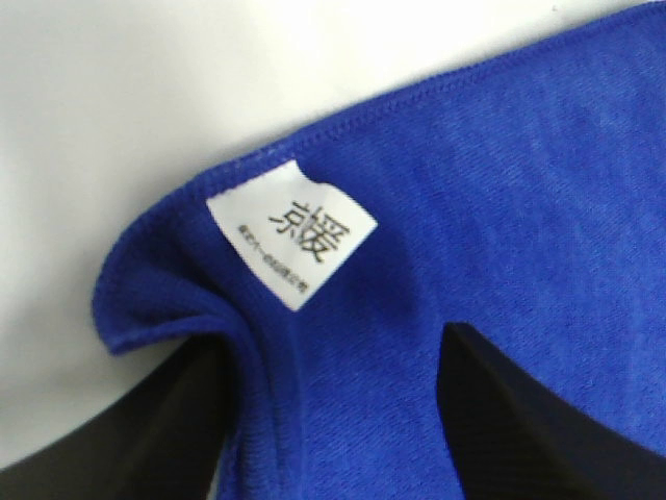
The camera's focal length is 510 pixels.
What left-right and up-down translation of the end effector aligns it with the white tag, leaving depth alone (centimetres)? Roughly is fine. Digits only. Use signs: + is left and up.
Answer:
+1, +3
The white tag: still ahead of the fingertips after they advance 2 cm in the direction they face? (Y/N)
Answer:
N
